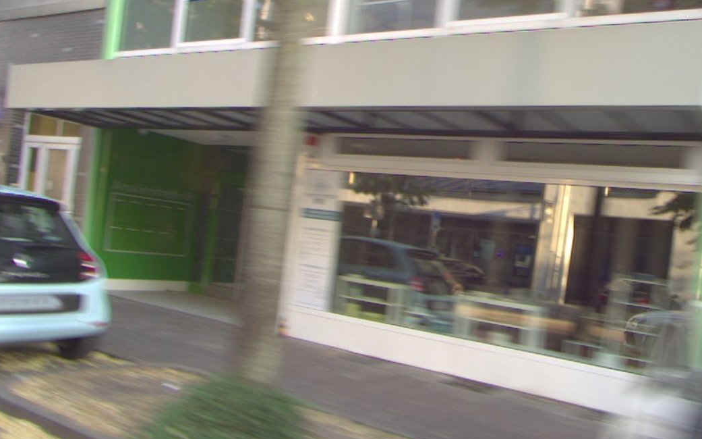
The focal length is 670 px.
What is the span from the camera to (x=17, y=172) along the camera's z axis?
13.6 m

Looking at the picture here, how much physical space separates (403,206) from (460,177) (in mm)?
6344

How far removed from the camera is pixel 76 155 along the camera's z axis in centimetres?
1261

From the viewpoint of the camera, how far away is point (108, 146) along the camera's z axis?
11501 mm

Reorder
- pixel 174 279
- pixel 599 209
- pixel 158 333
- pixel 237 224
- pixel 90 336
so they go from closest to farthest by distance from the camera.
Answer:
pixel 90 336 < pixel 158 333 < pixel 174 279 < pixel 237 224 < pixel 599 209

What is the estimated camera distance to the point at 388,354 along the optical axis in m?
7.70

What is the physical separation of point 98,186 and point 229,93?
192 inches

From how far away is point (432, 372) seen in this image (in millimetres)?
7279

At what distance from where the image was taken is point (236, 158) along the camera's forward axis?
538 inches

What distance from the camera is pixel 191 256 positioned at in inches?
506

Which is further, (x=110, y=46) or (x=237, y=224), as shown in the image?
(x=237, y=224)

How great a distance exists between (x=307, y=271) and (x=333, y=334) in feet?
2.90

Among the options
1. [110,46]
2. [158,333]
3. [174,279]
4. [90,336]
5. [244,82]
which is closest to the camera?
[90,336]

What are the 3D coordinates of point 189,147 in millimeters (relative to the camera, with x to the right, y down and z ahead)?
(-2848, -1233, 12688)

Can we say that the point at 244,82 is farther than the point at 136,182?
No

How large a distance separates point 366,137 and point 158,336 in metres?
3.33

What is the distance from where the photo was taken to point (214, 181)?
12.7 metres

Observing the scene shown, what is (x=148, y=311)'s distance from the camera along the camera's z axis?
32.8ft

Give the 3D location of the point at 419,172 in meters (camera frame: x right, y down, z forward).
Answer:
(0.80, -0.52, 7.68)

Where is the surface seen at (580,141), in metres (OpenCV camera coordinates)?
(2.29, -0.76, 6.47)

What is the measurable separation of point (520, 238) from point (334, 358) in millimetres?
11518

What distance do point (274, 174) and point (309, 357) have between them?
3601 mm

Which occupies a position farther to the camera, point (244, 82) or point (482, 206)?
point (482, 206)
